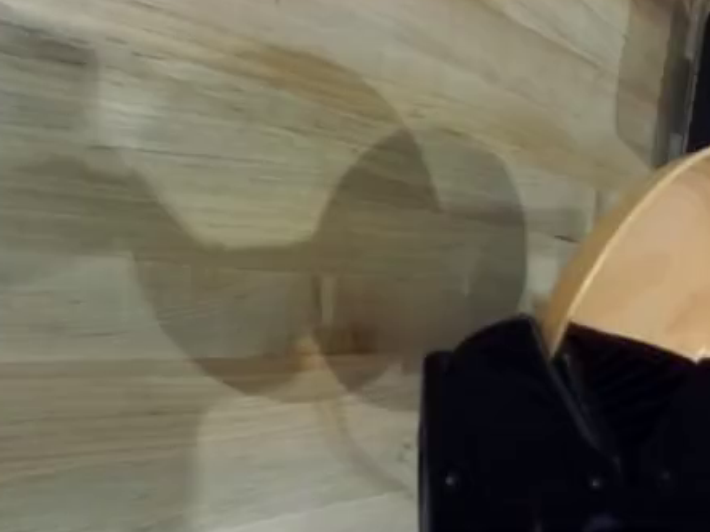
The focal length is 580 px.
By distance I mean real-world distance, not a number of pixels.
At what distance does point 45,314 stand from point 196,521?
129 mm

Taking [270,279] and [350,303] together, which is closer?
[270,279]

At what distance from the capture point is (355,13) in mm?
320

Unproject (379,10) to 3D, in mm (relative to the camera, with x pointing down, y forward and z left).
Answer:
(-142, 329, -14)

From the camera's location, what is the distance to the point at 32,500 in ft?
0.85

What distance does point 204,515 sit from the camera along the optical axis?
0.30 meters

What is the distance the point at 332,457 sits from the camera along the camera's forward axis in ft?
1.14

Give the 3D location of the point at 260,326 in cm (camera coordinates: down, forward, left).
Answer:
(3.2, 31.0, 4.9)

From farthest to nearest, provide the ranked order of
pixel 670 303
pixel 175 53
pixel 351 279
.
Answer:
1. pixel 351 279
2. pixel 175 53
3. pixel 670 303

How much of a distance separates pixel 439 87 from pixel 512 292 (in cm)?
15.7

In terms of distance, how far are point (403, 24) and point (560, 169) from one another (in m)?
0.17

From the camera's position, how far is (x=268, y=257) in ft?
1.01

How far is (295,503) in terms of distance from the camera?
33.5 centimetres

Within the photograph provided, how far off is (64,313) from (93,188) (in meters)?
0.05

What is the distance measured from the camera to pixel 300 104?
309 mm

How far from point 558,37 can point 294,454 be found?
0.34 meters

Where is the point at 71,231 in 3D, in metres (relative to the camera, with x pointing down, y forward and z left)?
(-0.014, 0.256, 0.118)

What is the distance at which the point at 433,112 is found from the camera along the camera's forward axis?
0.36 m

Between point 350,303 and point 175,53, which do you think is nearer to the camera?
point 175,53

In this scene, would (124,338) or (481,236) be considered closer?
(124,338)

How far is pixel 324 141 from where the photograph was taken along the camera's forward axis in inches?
12.56

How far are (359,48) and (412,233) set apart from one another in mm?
111

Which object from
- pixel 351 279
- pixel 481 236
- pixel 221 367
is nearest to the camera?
pixel 221 367
